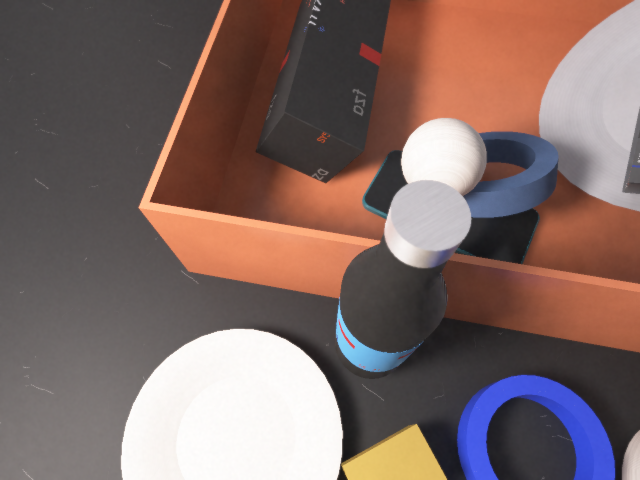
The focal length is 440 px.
<question>So how far away from us is the box near (326,87) in this picture, in centimetres?</question>
<answer>~37.9 cm</answer>
<question>How far away does the bottle near (400,280) sit from the point where this was shot, in centimetres?</question>
<answer>~19.1 cm</answer>
<question>Which is nearer to us in this shot, the surface at (12,450) or the surface at (52,205)?</question>
<answer>The surface at (12,450)</answer>
<question>the depth at the ball near (445,154), in centimetres?</question>
<answer>~30.3 cm</answer>
